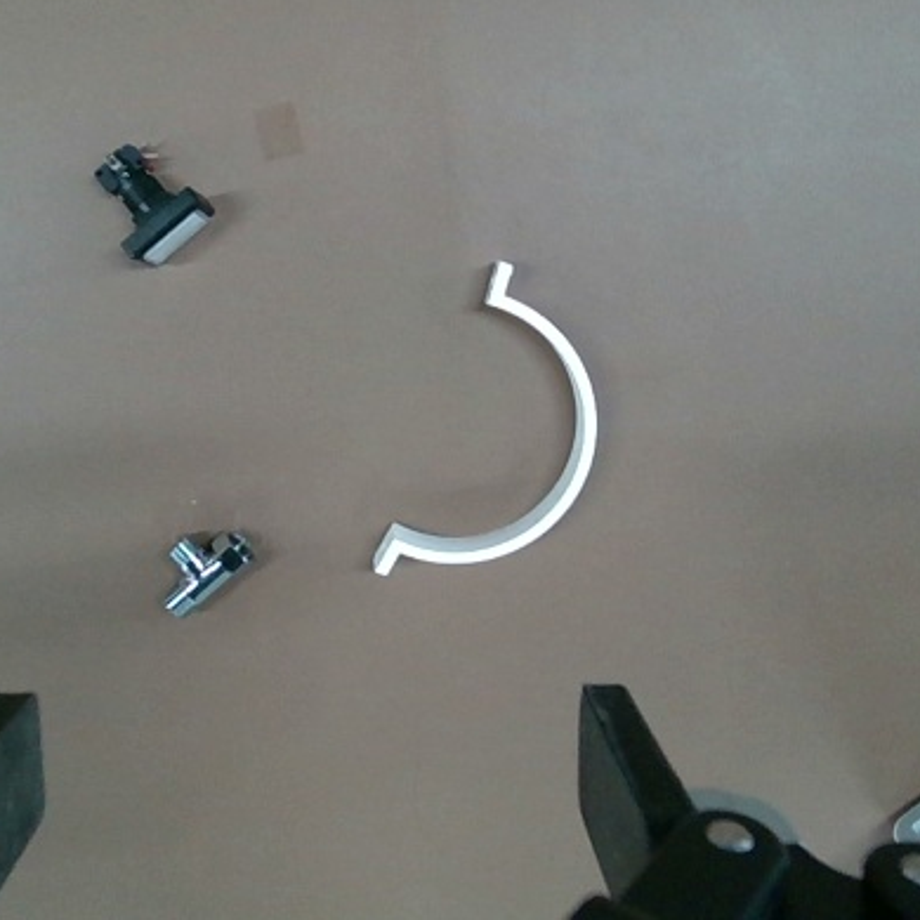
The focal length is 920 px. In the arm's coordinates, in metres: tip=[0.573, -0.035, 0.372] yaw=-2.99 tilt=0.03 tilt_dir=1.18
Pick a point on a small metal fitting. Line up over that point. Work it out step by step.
Small metal fitting: at (211, 560)
Going straight down, the gripper lands at: (367, 394)
Gap right in the image ≈ -0.092 m
Gap up in the image ≈ -0.095 m
Image right, in the arm's axes = (cos(yaw), sin(yaw)) = (cos(-2.99), sin(-2.99)) = (-0.989, -0.151)
Image up, in the arm's axes = (-sin(yaw), cos(yaw)) = (0.151, -0.989)
Move = gap right × image right + gap up × image up = -0.092 × (-0.989, -0.151) + (-0.095) × (0.151, -0.989) = (0.077, 0.108) m
New position = tip + move = (0.573, -0.035) + (0.077, 0.108) = (0.650, 0.073) m
Length of the move = √(0.077² + 0.108²) = 0.133 m
Lined up before moving (within 0.02 m)? 0.133 ≥ 0.02, so no
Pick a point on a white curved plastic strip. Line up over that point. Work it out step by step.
White curved plastic strip: at (399, 543)
Going straight down, the gripper lands at: (367, 394)
Gap right in the image ≈ 0.018 m
Gap up in the image ≈ -0.087 m
Image right, in the arm's axes = (cos(yaw), sin(yaw)) = (cos(-2.99), sin(-2.99)) = (-0.989, -0.151)
Image up, in the arm's axes = (-sin(yaw), cos(yaw)) = (0.151, -0.989)
Move = gap right × image right + gap up × image up = 0.018 × (-0.989, -0.151) + (-0.087) × (0.151, -0.989) = (-0.031, 0.083) m
New position = tip + move = (0.573, -0.035) + (-0.031, 0.083) = (0.542, 0.048) m
Length of the move = √((-0.031)² + 0.083²) = 0.089 m
Lined up before moving (within 0.02 m)? 0.089 ≥ 0.02, so no
